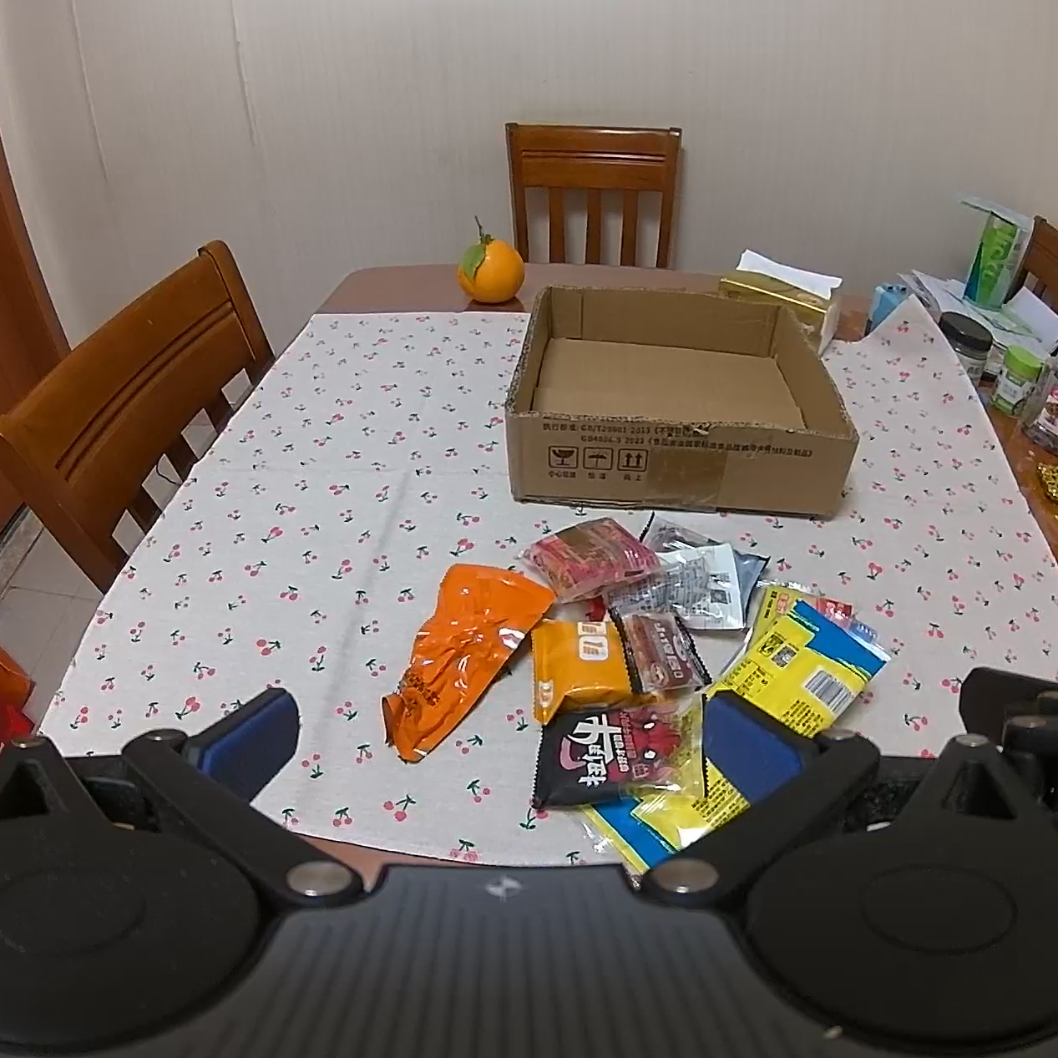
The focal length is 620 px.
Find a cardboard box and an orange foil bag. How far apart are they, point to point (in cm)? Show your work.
Cardboard box: at (641, 395), depth: about 54.1 cm
Orange foil bag: at (488, 610), depth: about 37.0 cm
Gap in the image plane: about 22.0 cm
Depth gap = 54.1 - 37.0 = 17.1 cm
Straight-line distance = sqrt(gap in the image plane^2 + depth gap^2) = sqrt(22.0^2 + 17.1^2) = 27.9 cm
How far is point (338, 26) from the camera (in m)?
1.020
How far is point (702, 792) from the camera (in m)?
0.277
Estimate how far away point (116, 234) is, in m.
1.435
